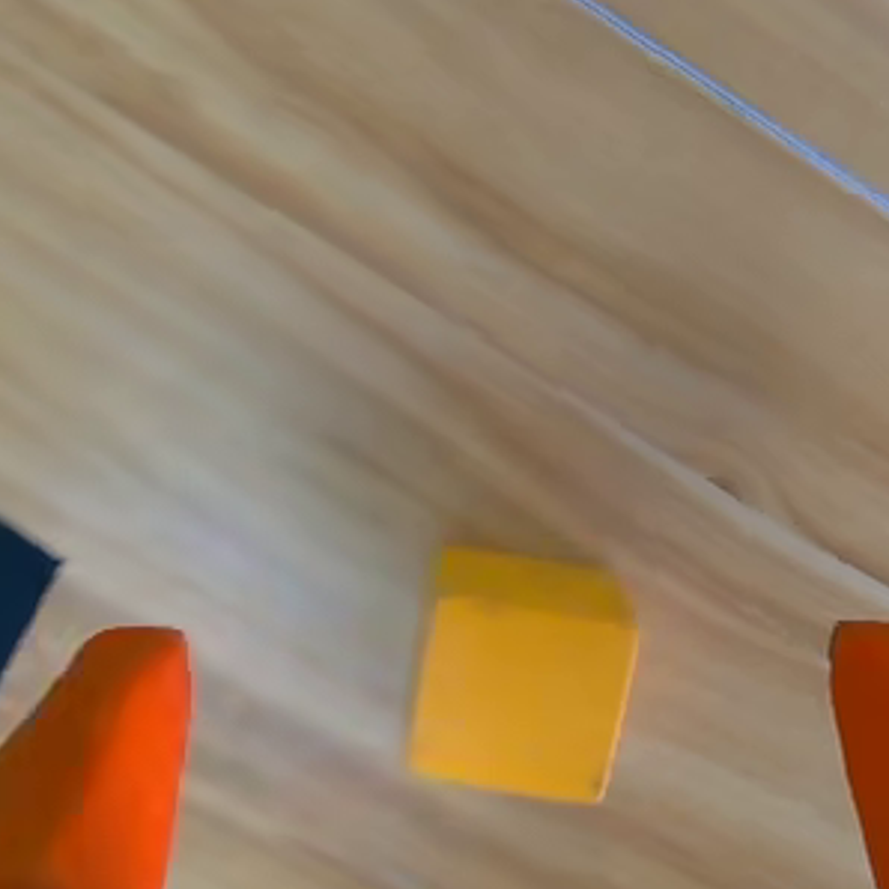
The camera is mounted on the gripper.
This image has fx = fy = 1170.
estimated width of the small plain yellow cube (mm): 39
distance camera to the small plain yellow cube (mm): 221
